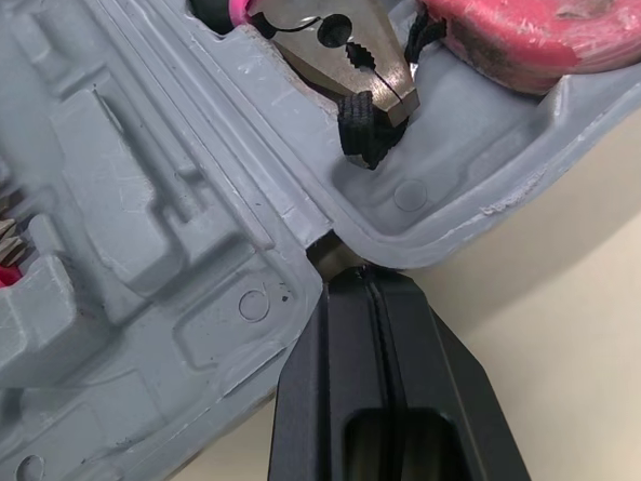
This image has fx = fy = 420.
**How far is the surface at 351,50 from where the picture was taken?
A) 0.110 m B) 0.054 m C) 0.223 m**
A

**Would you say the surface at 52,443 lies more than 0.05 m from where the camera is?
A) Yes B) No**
A

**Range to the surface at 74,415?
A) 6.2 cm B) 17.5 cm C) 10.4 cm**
C

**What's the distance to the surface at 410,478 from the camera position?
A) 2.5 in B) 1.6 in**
A

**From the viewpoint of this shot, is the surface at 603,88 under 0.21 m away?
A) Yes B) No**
A

